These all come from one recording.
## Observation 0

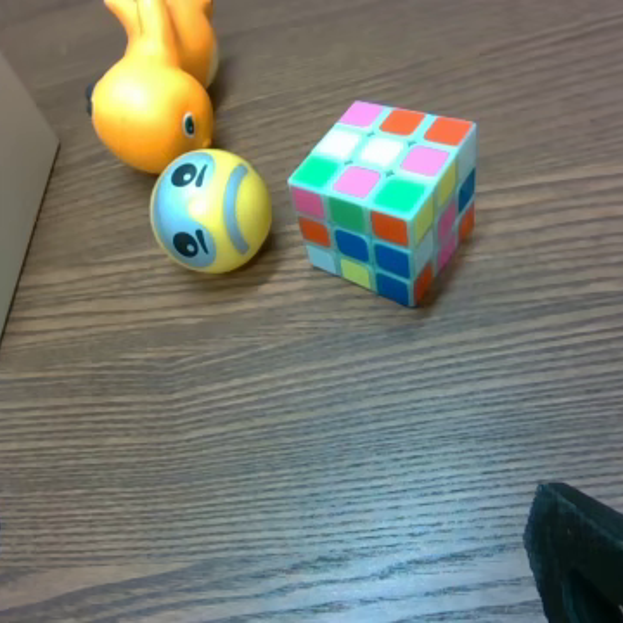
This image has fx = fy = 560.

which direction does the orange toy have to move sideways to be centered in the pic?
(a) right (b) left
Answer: (a)
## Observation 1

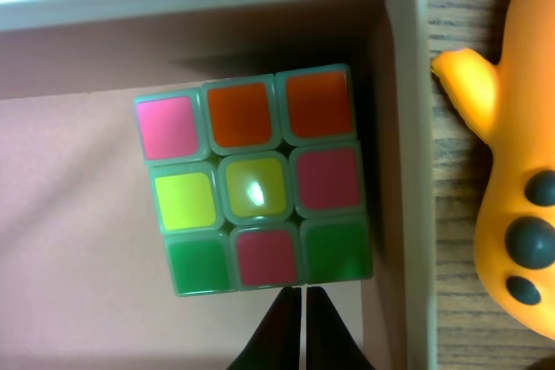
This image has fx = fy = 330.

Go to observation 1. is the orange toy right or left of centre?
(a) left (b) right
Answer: (b)
